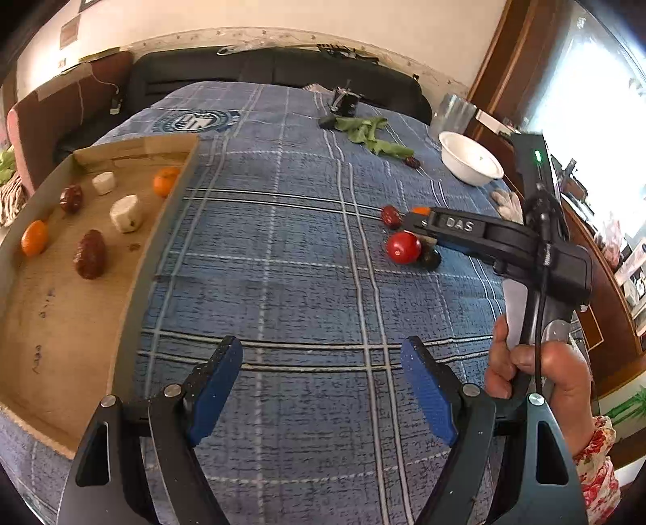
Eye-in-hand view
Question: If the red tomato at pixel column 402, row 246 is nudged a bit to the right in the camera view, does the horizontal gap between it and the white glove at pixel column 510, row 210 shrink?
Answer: yes

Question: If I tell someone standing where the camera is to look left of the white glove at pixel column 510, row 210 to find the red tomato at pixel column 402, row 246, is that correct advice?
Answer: yes

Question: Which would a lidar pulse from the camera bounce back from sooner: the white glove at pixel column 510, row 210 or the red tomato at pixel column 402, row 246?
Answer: the red tomato

